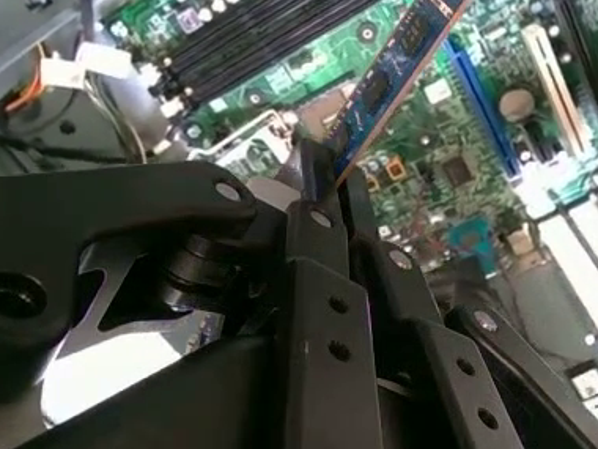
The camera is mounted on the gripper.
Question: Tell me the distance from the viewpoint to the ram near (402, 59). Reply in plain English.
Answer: The distance between the lens and the ram near (402, 59) is 14.3 cm.

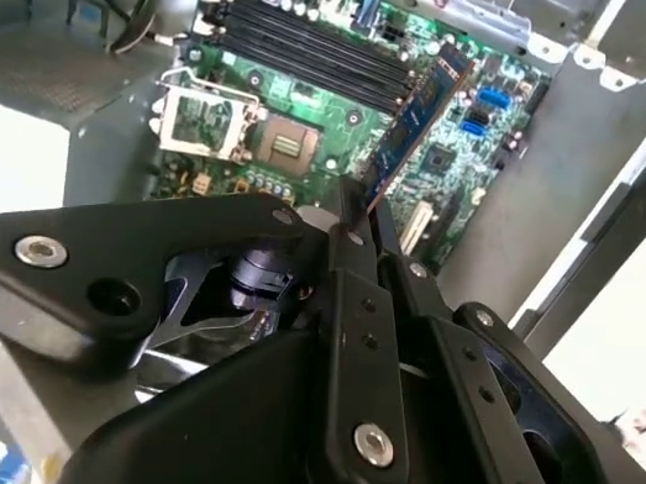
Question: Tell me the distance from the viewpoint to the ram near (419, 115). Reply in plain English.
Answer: The distance between the lens and the ram near (419, 115) is 14.0 cm.

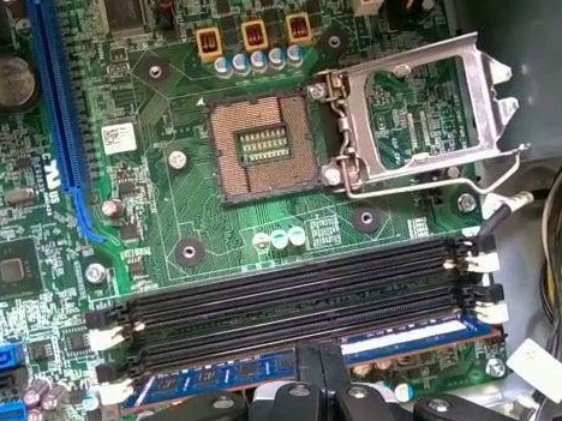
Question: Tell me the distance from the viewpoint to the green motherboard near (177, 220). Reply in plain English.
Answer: The distance between the lens and the green motherboard near (177, 220) is 19.4 cm.

